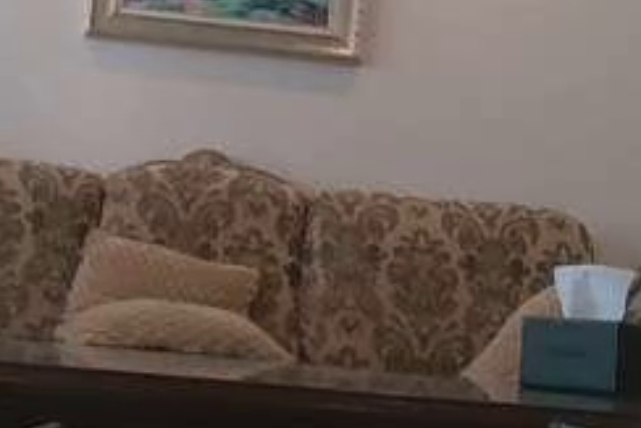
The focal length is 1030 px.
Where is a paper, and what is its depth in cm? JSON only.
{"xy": [595, 292], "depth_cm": 121.3}
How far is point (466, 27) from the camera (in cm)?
307.4
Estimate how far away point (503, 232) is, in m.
2.680
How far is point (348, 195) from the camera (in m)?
2.737
